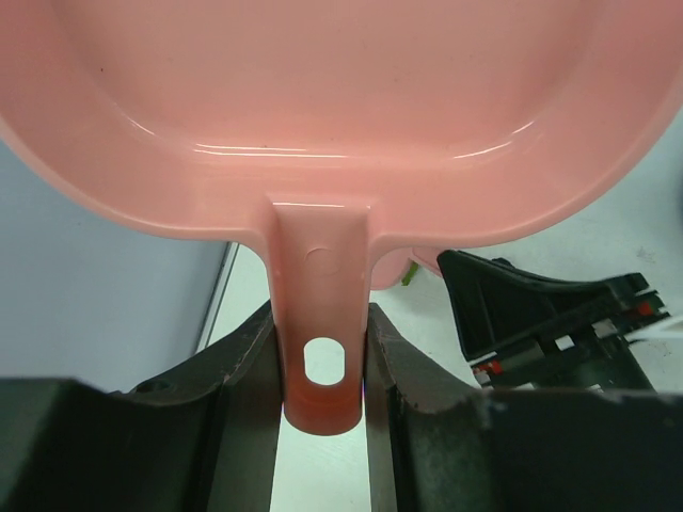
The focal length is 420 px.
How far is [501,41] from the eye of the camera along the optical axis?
0.315ft

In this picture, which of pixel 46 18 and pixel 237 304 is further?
pixel 237 304

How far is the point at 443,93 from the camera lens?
0.105 metres

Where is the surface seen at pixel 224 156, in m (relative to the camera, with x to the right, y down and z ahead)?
(-0.032, -0.029, 0.116)

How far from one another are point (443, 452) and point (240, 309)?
56.6 centimetres

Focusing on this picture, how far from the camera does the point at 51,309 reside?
16.09 inches

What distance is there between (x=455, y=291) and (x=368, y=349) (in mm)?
206

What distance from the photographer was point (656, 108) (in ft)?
0.257

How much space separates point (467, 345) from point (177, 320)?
1.474ft

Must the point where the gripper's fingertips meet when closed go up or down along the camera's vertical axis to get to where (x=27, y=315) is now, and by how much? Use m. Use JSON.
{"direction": "down", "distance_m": 0.034}

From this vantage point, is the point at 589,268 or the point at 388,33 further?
the point at 589,268

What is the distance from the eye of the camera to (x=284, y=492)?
52.6 cm

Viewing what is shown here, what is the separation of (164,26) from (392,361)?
0.306 ft

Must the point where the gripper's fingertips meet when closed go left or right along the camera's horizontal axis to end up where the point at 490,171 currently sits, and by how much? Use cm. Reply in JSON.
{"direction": "right", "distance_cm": 4.4}

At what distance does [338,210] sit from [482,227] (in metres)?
0.034

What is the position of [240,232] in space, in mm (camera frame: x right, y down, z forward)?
(-23, -7, 97)

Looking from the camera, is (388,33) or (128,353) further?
(128,353)

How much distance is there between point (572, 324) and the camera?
21.7cm

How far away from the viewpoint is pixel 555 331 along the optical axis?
22.4 cm

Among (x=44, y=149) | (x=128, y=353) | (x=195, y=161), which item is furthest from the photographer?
(x=128, y=353)

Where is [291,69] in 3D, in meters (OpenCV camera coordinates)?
(-0.012, -0.047, 0.103)

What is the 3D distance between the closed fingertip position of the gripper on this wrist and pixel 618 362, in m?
0.165

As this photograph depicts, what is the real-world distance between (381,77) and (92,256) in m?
0.431

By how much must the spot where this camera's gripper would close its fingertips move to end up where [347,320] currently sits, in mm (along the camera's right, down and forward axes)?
(7, 0, -32)

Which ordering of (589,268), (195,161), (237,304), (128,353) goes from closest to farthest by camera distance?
1. (195,161)
2. (589,268)
3. (128,353)
4. (237,304)

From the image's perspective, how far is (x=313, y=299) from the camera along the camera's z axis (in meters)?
0.115

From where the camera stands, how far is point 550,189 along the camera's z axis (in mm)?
95
